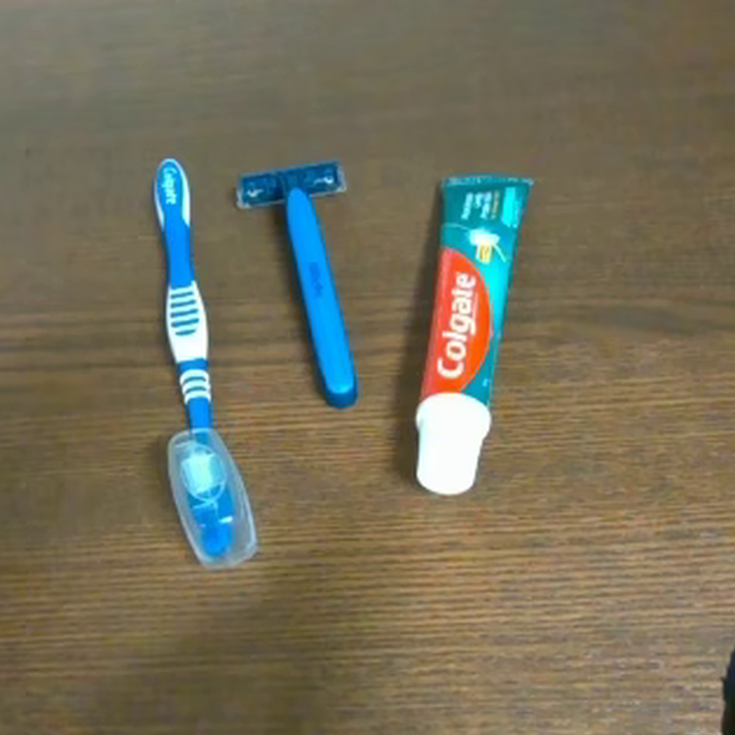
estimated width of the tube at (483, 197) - 2.1 centimeters
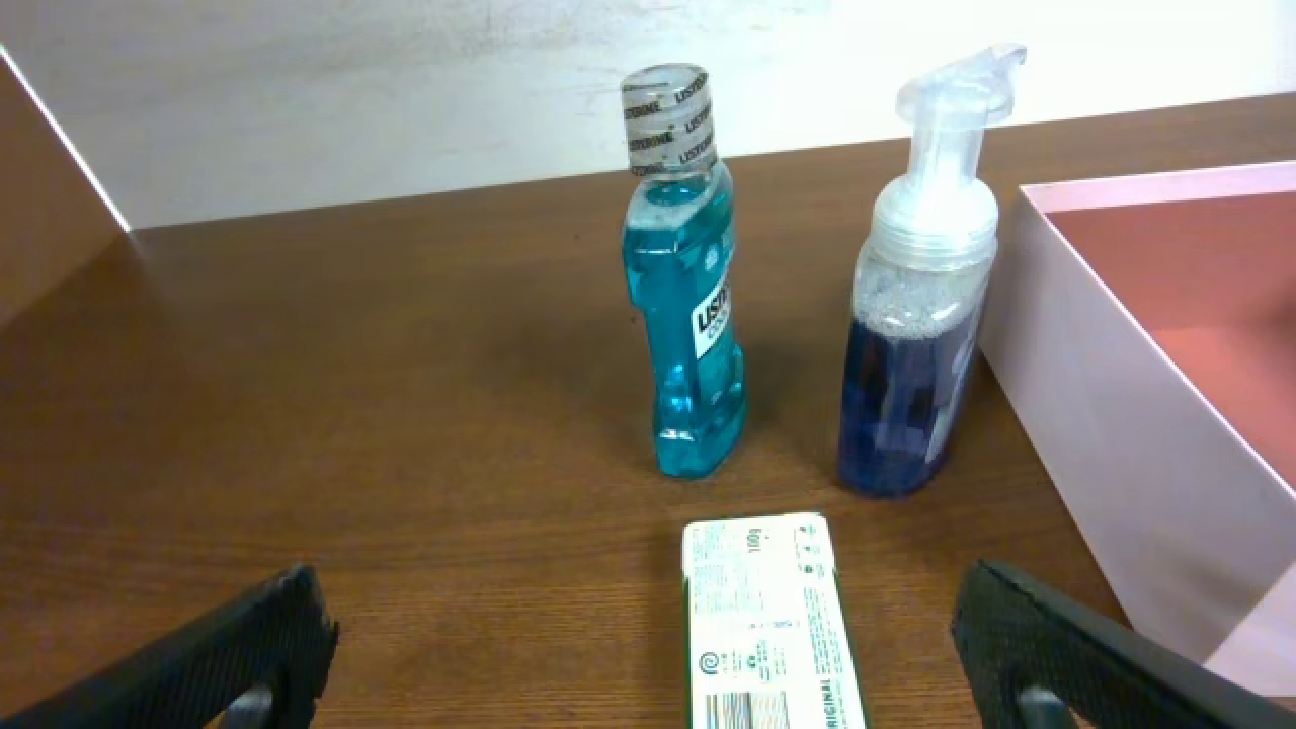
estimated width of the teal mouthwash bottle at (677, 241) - 4.0 centimeters
